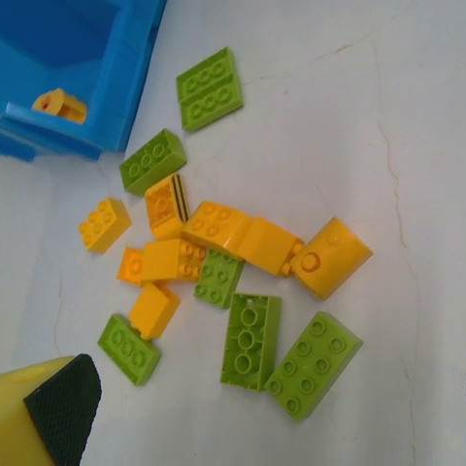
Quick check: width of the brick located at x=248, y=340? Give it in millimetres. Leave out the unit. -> 37
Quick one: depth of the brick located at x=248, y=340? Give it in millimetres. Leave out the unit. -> 269
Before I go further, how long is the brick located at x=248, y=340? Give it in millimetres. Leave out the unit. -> 62
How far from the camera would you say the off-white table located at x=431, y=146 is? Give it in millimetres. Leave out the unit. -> 256
